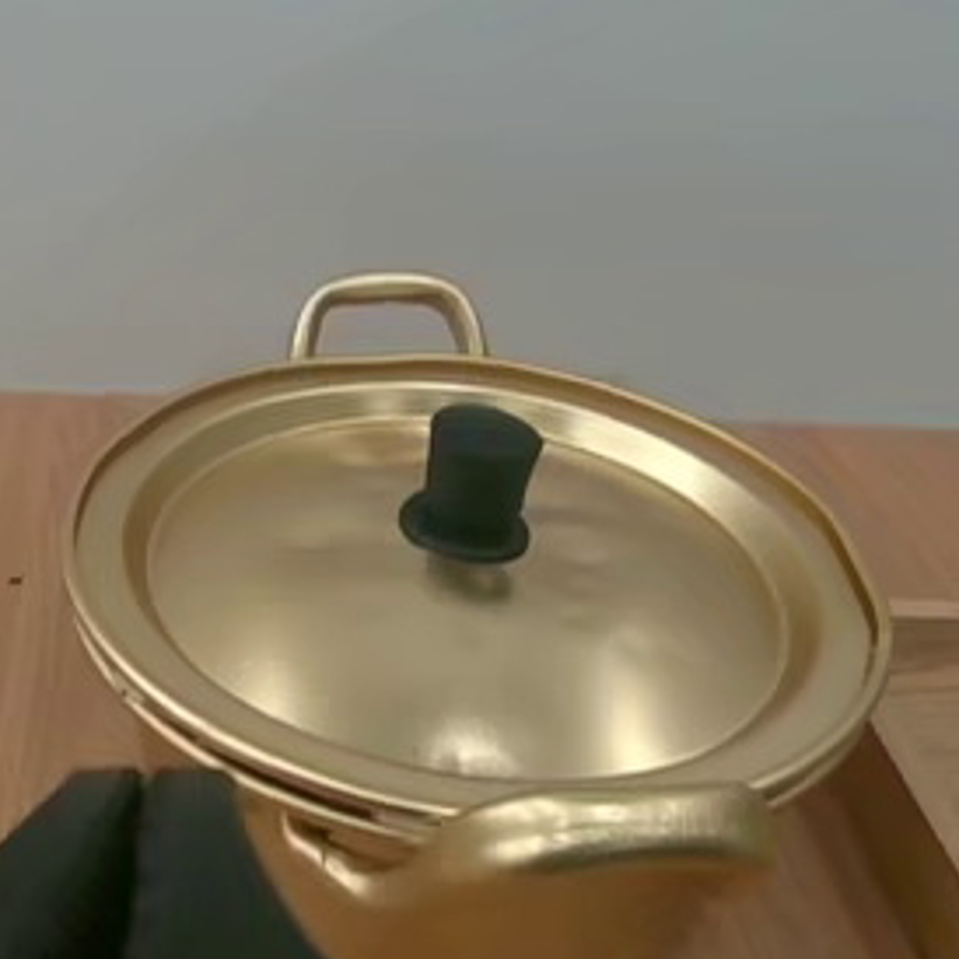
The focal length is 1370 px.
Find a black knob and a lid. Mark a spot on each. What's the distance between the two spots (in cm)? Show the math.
Black knob: at (463, 512), depth: about 27.5 cm
Lid: at (418, 589), depth: about 26.7 cm
Gap across the image: about 1.8 cm
Depth gap = 27.5 - 26.7 = 0.8 cm
Distance = sqrt(gap across the image^2 + depth gap^2) = sqrt(1.8^2 + 0.8^2) = 2.0 cm
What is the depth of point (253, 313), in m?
0.477
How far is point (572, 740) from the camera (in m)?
0.240
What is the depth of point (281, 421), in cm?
33.3
